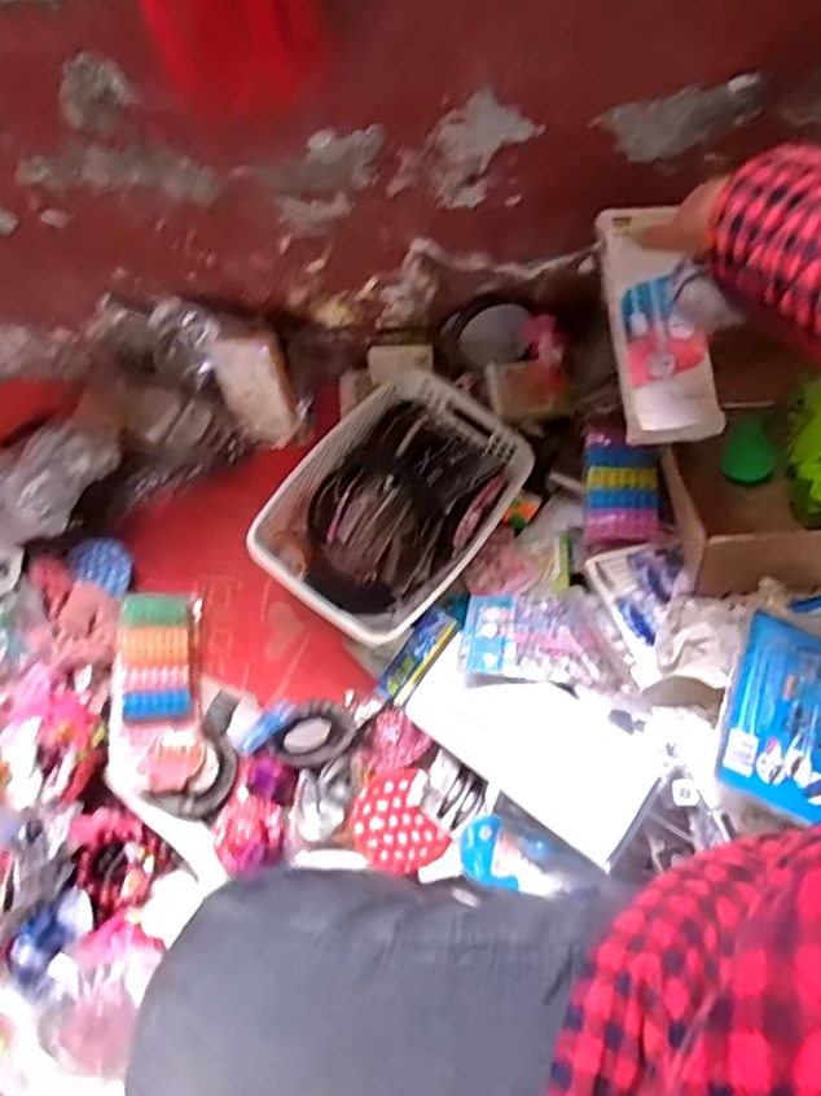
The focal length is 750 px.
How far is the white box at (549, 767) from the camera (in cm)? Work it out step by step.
Edges: (428, 670), (642, 819)
Physical span ≈ 24.4 cm
Span in pixels = √((642 - 428)² + (819 - 670)²) = 261 px
Depth = focal length × physical span / span in pixels = 750 × 24.4 / 261 = 70.1 cm
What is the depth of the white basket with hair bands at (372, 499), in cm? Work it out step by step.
Edges: (475, 400), (307, 607)
Physical span ≈ 30.7 cm
Span in pixels = √((475 - 307)² + (607 - 400)²) = 267 px
Depth = focal length × physical span / span in pixels = 750 × 30.7 / 267 = 86.2 cm
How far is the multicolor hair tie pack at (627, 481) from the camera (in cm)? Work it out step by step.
Edges: (607, 431), (607, 545)
Physical span ≈ 11.9 cm
Span in pixels = 545 - 431 = 114 px
Depth = focal length × physical span / span in pixels = 750 × 11.9 / 114 = 78.3 cm
